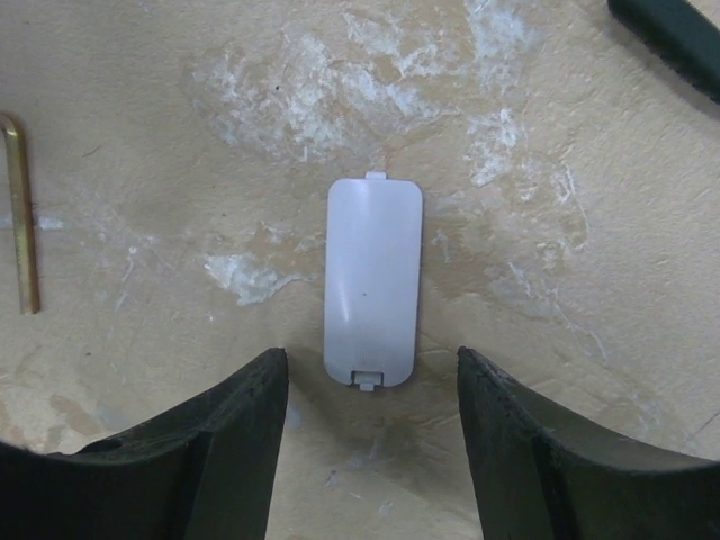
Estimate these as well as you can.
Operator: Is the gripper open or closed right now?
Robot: It's open, with a clear gap between the two fingers.
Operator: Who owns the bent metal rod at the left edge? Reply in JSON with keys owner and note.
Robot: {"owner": null, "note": "Can't tell who owns it from a photo."}
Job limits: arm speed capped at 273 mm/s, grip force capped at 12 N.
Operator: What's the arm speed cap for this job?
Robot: The arm speed is capped at 273 mm/s.
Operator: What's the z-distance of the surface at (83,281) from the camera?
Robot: Approx. 16 centimetres.
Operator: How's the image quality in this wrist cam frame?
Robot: It's a bit soft and slightly blurry, but the main objects are still easy to make out.
